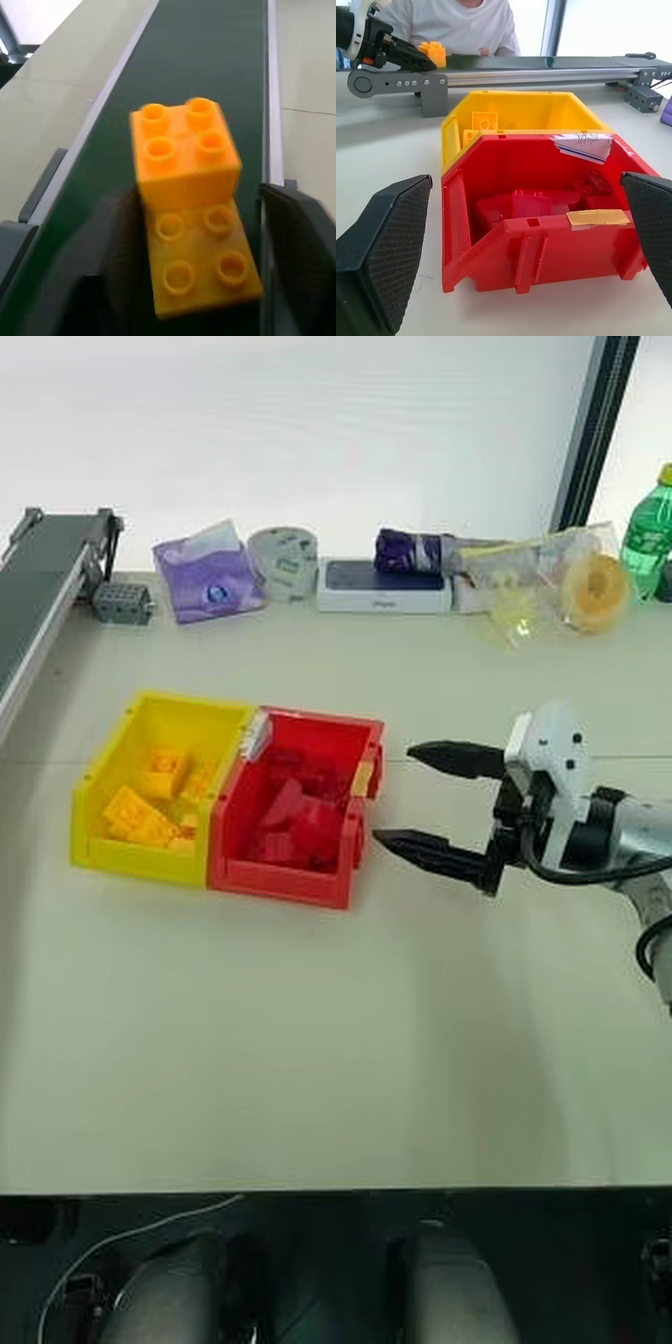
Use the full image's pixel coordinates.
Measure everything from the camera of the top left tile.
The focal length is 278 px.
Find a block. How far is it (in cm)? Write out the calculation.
Position in the image: (190, 203)
Endpoints: (134, 160), (234, 147)
Size in the image = sqrt((234 - 134)^2 + (160 - 147)^2) = 101 px
True size ≈ 3.2 cm
Distance = focal length * true size / size in the image = 278 * 3.2 / 101 = 8.8 cm
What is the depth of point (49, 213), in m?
0.103
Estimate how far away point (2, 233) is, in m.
0.096
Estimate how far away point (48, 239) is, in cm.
9.5
